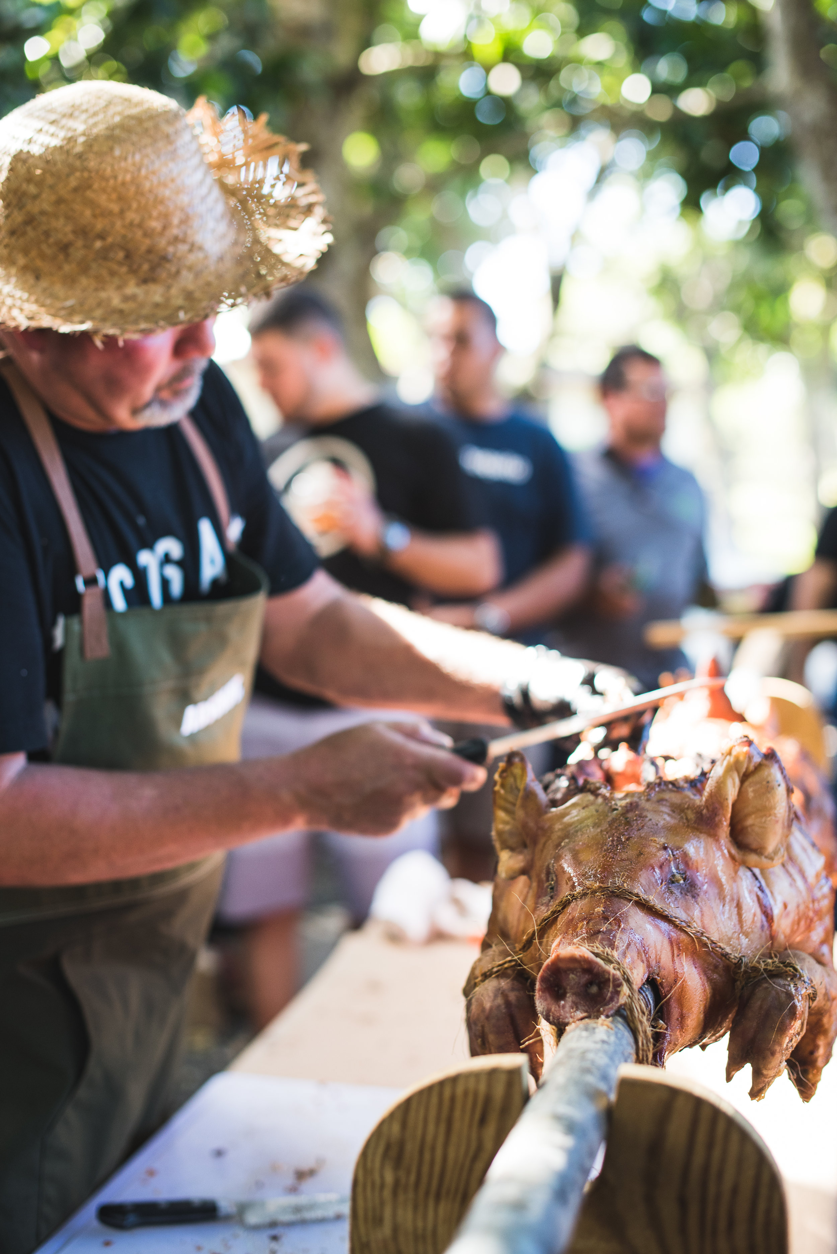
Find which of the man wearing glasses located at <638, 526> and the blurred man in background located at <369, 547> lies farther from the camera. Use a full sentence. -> Of the pair the man wearing glasses located at <638, 526> and the blurred man in background located at <369, 547>, the one farther out is the man wearing glasses.
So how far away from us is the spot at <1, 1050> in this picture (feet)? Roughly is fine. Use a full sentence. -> In this image, the depth of the spot at <1, 1050> is roughly 6ft.
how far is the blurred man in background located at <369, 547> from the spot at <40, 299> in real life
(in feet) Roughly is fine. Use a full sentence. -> The straight-line distance between the spot at <40, 299> and the blurred man in background located at <369, 547> is 4ft.
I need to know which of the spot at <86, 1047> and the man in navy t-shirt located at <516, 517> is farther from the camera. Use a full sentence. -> In this photo, of the spot at <86, 1047> and the man in navy t-shirt located at <516, 517>, the more distant one is the man in navy t-shirt located at <516, 517>.
